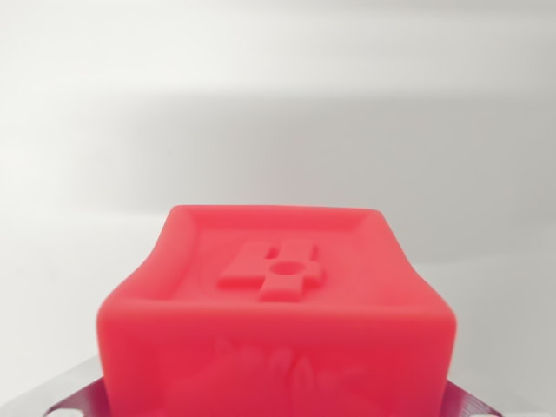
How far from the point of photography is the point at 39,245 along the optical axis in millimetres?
187

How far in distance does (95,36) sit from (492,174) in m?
0.162

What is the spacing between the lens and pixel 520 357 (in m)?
0.201

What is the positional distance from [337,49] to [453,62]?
0.143ft

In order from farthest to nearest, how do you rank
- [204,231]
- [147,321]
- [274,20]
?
[274,20]
[204,231]
[147,321]

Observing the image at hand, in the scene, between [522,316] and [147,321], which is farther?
[522,316]

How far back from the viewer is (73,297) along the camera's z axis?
194 millimetres

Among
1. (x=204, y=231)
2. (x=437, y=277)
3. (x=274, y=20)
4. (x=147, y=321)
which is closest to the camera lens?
(x=147, y=321)

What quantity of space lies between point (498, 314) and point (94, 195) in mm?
180

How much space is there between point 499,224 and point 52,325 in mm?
198

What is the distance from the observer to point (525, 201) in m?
0.181

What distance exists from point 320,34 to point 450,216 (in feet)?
0.294

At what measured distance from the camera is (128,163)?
0.177 meters

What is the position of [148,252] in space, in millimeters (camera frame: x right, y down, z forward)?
(-58, 18, 188)

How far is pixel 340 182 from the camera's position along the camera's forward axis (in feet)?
0.586

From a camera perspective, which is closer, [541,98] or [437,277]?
[541,98]

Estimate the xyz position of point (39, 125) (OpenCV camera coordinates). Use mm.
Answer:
(-96, -33, 173)

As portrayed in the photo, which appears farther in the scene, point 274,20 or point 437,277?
point 437,277

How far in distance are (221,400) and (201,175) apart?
117 mm

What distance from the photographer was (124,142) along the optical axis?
0.573ft

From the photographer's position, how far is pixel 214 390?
7.3 centimetres

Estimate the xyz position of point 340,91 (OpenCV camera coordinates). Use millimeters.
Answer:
(22, -45, 169)

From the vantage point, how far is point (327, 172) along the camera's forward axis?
17.8 centimetres
